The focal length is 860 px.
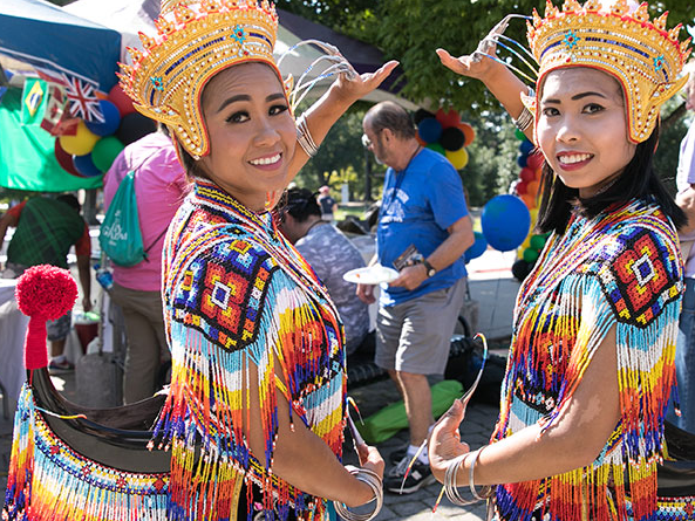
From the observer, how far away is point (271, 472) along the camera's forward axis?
5.50 ft

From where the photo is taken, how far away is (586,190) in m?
1.79

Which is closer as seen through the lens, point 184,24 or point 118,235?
point 184,24

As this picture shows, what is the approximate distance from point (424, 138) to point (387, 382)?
2.95m

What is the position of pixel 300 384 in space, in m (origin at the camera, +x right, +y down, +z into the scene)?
(-0.09, 0.25, 1.74)

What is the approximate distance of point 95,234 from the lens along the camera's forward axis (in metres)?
10.8

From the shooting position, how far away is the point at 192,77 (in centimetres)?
179

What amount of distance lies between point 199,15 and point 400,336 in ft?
9.62

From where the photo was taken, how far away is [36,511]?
1.94 meters

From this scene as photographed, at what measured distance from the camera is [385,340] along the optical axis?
460 centimetres

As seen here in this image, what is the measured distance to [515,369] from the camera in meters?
1.80

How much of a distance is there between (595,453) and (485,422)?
405 centimetres

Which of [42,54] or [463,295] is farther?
[42,54]

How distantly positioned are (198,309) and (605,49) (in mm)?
947

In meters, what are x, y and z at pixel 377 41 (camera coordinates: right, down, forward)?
(0.31, -2.19, 8.61)

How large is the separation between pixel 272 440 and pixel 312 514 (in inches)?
12.7

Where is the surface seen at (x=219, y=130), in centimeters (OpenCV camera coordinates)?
(-26, -27, 181)

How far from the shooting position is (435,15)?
6.99m

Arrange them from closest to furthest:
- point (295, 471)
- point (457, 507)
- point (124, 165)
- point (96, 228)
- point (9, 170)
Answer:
1. point (295, 471)
2. point (457, 507)
3. point (124, 165)
4. point (9, 170)
5. point (96, 228)

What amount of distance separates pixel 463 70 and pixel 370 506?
3.75ft

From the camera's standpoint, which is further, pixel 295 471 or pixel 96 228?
pixel 96 228

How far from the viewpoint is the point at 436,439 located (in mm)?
1797

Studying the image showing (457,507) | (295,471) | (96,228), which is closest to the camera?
(295,471)
